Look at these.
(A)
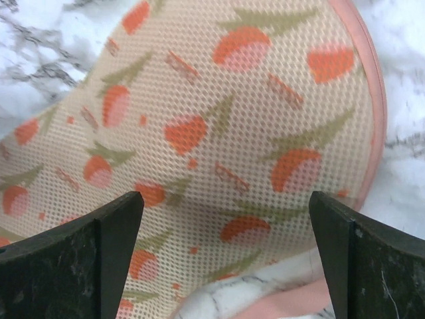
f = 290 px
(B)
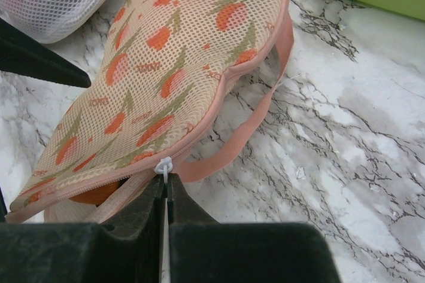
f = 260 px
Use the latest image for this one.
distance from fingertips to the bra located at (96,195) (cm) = 5.0
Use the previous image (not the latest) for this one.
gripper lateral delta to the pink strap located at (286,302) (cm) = 4.1 right
